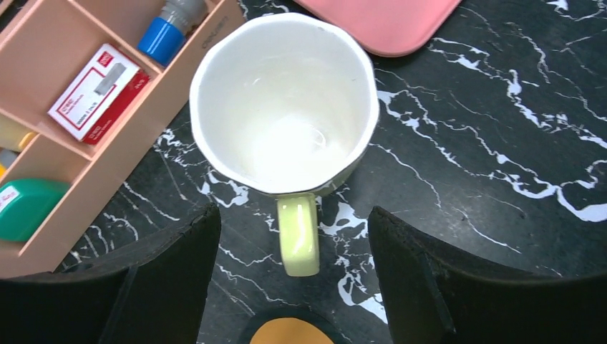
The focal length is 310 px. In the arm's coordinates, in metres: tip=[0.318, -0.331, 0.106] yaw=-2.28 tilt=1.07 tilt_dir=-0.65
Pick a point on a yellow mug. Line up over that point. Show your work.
Yellow mug: pixel (285, 104)
Going straight down, the gripper lands at: (292, 211)
Offset right in the image ≈ -0.007 m
Offset up in the image ≈ 0.064 m
Image right, in the arm's axes = (cos(yaw), sin(yaw)) = (cos(-2.28), sin(-2.28)) = (-0.651, -0.759)
Image up, in the arm's axes = (-sin(yaw), cos(yaw)) = (0.759, -0.651)
Move = offset right × image right + offset up × image up = -0.007 × (-0.651, -0.759) + 0.064 × (0.759, -0.651) = (0.053, -0.036) m
Goal = tip + move = (0.318, -0.331) + (0.053, -0.036) = (0.371, -0.367) m
Length of the move = √(0.053² + (-0.036)²) = 0.064 m
Lined up already (within 0.02 m)? 0.064 ≥ 0.02, so no
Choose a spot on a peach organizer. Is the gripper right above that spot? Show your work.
Peach organizer: pixel (57, 31)
Going straight down, the gripper lands at: (292, 211)
Offset right in the image ≈ -0.160 m
Offset up in the image ≈ 0.121 m
Image right, in the arm's axes = (cos(yaw), sin(yaw)) = (cos(-2.28), sin(-2.28)) = (-0.651, -0.759)
Image up, in the arm's axes = (-sin(yaw), cos(yaw)) = (0.759, -0.651)
Move = offset right × image right + offset up × image up = -0.160 × (-0.651, -0.759) + 0.121 × (0.759, -0.651) = (0.196, 0.043) m
Goal = tip + move = (0.318, -0.331) + (0.196, 0.043) = (0.514, -0.288) m
Length of the move = √(0.196² + 0.043²) = 0.201 m
Lined up (within 0.02 m)? 0.201 ≥ 0.02, so no
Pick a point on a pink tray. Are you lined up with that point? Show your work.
Pink tray: pixel (393, 25)
Going straight down, the gripper lands at: (292, 211)
Offset right in the image ≈ 0.072 m
Offset up in the image ≈ 0.155 m
Image right, in the arm's axes = (cos(yaw), sin(yaw)) = (cos(-2.28), sin(-2.28)) = (-0.651, -0.759)
Image up, in the arm's axes = (-sin(yaw), cos(yaw)) = (0.759, -0.651)
Move = offset right × image right + offset up × image up = 0.072 × (-0.651, -0.759) + 0.155 × (0.759, -0.651) = (0.071, -0.156) m
Goal = tip + move = (0.318, -0.331) + (0.071, -0.156) = (0.389, -0.487) m
Length of the move = √(0.071² + (-0.156)²) = 0.171 m
Lined up (within 0.02 m)? 0.171 ≥ 0.02, so no
